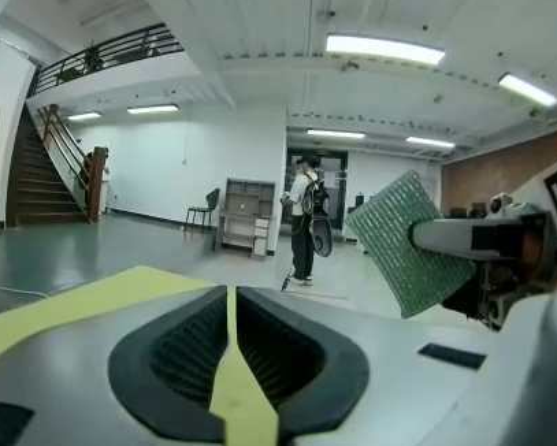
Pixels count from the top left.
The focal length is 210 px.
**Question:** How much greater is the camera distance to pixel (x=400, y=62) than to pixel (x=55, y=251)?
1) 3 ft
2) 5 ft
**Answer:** 1

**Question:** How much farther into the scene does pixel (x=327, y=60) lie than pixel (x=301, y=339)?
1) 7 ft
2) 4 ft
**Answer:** 1

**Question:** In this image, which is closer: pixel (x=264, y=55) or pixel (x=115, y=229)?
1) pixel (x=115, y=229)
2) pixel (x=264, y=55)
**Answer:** 2

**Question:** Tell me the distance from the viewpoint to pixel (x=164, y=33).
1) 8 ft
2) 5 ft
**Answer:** 1

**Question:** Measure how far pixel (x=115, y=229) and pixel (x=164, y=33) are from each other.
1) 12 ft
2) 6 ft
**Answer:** 1

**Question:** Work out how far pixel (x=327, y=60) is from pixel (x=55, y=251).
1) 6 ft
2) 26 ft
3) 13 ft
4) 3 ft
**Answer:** 3

